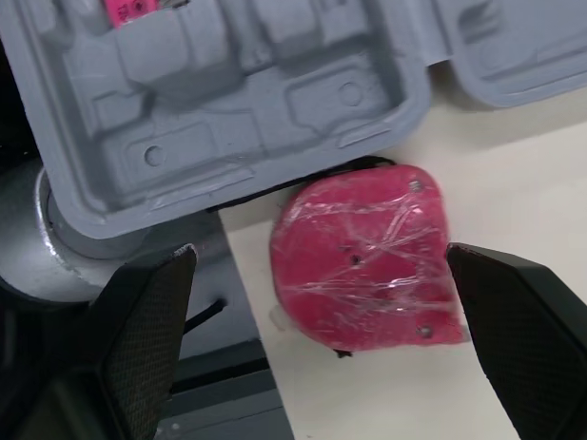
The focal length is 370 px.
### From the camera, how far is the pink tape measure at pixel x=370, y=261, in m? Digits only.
0.117

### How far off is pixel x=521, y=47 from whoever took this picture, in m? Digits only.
0.116

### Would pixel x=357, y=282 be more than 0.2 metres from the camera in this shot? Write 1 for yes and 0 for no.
0

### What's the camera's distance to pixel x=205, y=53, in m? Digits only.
0.115

